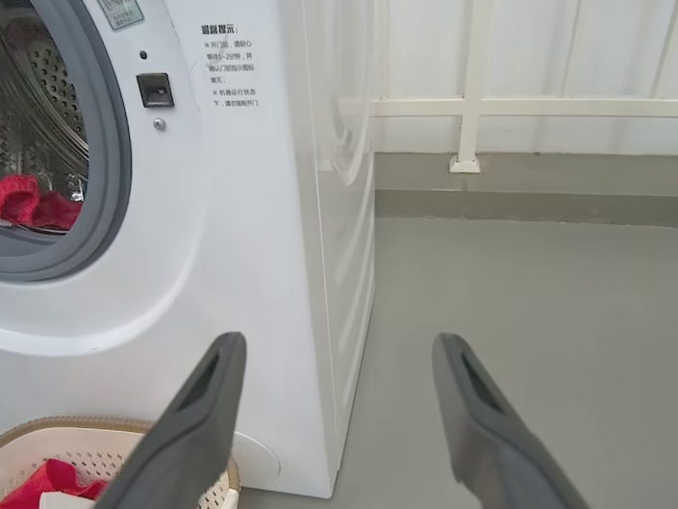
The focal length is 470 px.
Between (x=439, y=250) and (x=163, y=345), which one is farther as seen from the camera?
(x=439, y=250)

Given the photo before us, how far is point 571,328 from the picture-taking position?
82.7cm

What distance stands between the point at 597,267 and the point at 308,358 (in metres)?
0.80

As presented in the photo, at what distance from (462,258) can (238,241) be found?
2.522 ft

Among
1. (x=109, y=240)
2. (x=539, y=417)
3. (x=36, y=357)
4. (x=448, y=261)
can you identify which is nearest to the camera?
(x=109, y=240)

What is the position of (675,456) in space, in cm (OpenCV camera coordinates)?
(43.9, 26.2, 59.2)

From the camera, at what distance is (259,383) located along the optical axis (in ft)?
1.45

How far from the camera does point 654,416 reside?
2.131 ft

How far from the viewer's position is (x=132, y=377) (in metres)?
0.47

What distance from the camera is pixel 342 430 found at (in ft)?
1.89

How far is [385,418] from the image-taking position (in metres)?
0.67

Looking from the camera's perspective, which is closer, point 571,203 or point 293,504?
point 293,504

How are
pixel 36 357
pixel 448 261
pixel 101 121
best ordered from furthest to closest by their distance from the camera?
pixel 448 261, pixel 36 357, pixel 101 121

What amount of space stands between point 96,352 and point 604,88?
122.1 centimetres

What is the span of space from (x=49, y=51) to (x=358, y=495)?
798 mm

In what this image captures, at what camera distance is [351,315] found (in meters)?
0.63

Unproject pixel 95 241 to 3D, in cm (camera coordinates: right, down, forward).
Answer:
(-21.5, -1.1, 41.2)

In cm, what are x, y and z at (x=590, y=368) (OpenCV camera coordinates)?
(39.6, 18.0, 74.0)

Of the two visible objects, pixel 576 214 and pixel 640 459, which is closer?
pixel 640 459

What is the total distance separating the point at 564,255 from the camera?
3.392 feet

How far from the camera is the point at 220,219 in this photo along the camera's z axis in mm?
357

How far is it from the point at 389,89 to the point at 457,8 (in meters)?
0.23

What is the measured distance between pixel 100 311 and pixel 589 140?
4.248 ft
